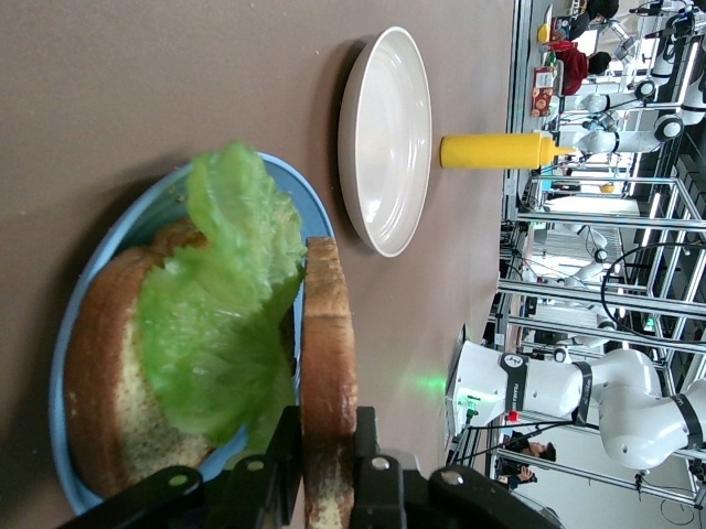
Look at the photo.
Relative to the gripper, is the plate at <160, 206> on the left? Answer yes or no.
yes
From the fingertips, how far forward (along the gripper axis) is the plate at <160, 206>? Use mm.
Counting only the direction the gripper points, the plate at <160, 206> is ahead of the jaw tips by 18 millimetres.
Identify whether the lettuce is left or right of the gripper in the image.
To line up with the lettuce, the gripper must shift left.
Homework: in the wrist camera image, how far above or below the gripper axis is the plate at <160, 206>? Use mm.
Viewed through the wrist-mounted camera, the plate at <160, 206> is displaced vertically from the gripper's boresight by 87 millimetres up.
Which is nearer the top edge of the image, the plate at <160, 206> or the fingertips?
The plate at <160, 206> is nearer the top of the image than the fingertips.
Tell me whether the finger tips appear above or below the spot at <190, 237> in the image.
The finger tips appear below the spot at <190, 237> in the image.
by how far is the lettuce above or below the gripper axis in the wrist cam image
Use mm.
Seen from the wrist camera, the lettuce sits off the gripper axis vertically, at 47 millimetres up.
